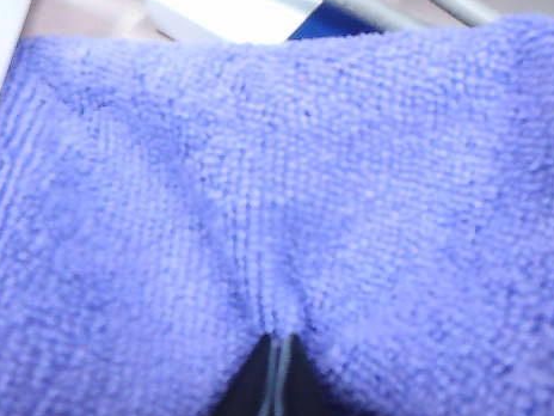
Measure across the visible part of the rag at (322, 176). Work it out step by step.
Real size ≈ 6.1 cm
Edges: (322, 40), (322, 374)
Size in pixels = 374 - 40 = 334 px
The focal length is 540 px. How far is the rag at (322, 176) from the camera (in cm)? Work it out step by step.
Depth = focal length * real size / size in pixels = 540 * 6.1 / 334 = 9.9 cm
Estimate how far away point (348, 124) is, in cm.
10.2
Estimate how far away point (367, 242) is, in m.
0.099
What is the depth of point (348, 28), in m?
0.147
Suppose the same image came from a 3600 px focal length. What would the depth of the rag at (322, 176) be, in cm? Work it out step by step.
Depth = focal length * real size / size in pixels = 3600 * 6.1 / 334 = 65.7 cm
